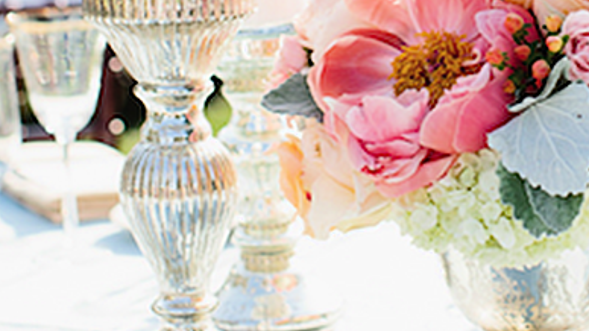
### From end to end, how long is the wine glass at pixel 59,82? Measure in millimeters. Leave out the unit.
174

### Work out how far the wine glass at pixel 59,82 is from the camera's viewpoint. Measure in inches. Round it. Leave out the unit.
67

